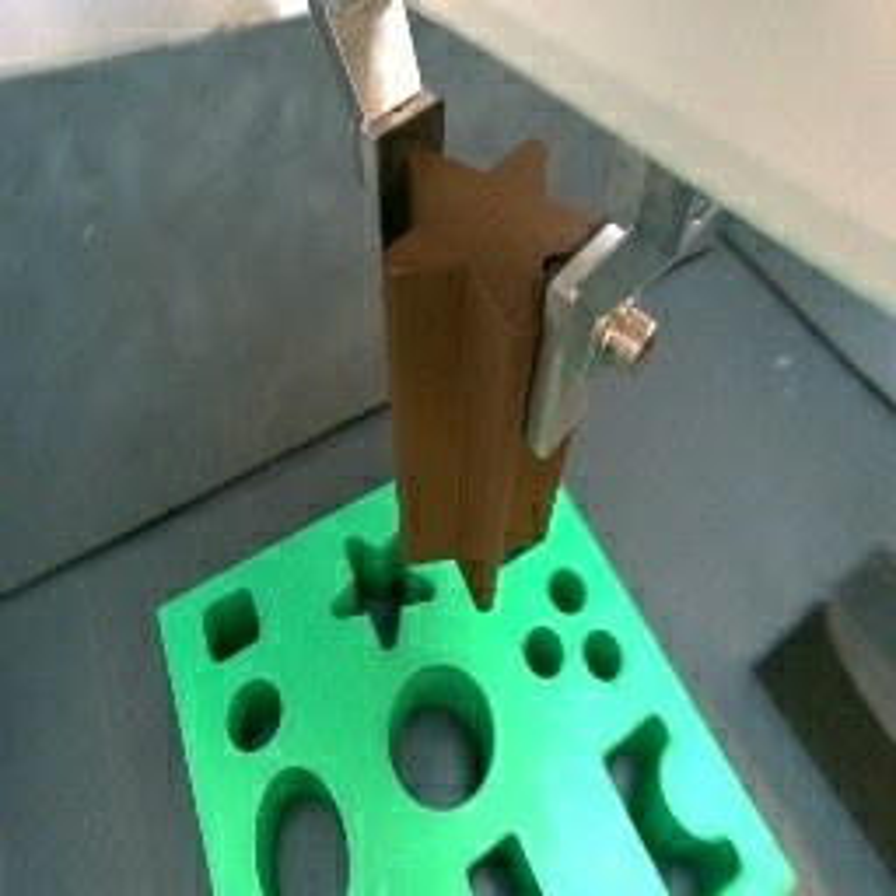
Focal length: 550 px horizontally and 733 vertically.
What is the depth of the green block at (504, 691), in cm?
27.7
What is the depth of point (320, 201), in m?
0.376
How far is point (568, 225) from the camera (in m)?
0.132
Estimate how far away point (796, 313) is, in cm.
51.0
